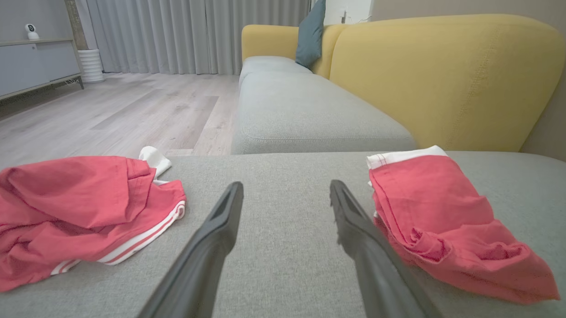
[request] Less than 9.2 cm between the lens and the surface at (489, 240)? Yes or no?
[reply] no
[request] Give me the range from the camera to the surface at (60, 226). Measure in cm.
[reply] 21.5 cm
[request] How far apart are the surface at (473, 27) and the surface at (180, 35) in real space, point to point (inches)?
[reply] 142.0 in
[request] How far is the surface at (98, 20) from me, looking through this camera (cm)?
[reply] 301.7 cm
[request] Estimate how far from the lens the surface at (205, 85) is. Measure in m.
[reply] 2.743 m
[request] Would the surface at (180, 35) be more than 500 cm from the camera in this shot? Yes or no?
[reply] no
